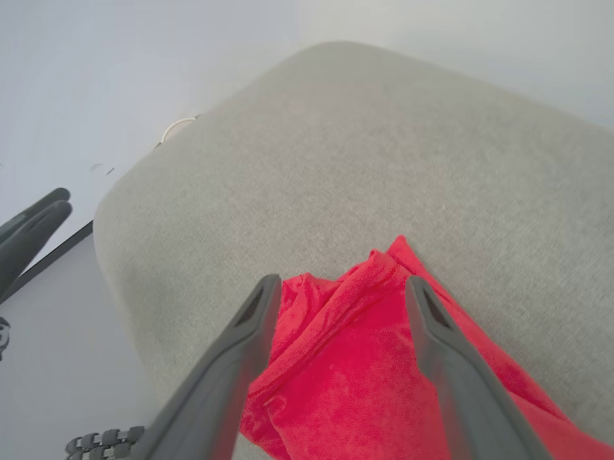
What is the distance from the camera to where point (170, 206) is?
16.65 inches

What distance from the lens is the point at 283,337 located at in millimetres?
195

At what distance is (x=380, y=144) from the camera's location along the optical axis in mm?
352

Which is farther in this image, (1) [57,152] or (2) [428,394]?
(1) [57,152]

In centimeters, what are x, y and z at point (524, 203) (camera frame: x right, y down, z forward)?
(18.7, -2.4, 25.4)

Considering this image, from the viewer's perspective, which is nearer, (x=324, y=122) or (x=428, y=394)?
(x=428, y=394)

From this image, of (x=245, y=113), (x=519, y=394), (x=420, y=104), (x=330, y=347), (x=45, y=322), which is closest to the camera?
(x=519, y=394)

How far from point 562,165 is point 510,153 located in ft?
0.152

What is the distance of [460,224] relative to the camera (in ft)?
0.855

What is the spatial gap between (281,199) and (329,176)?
58mm

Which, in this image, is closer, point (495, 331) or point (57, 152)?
point (495, 331)

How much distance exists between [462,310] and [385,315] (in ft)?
0.203

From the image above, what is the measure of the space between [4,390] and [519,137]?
94.7cm

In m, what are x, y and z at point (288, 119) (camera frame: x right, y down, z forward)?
(-0.025, -0.149, 0.442)

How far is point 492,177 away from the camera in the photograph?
0.281 meters

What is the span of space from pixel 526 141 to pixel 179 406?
361 millimetres

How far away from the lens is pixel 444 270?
0.242 m

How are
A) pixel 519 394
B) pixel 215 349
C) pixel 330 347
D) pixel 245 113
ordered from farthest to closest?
1. pixel 245 113
2. pixel 330 347
3. pixel 519 394
4. pixel 215 349

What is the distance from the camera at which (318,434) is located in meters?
0.175

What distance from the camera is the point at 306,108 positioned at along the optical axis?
0.445 metres

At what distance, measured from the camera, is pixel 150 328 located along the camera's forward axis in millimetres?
332

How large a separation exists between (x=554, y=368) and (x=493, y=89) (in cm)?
33.1

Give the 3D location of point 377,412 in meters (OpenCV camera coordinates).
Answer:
(0.039, 0.102, 0.166)
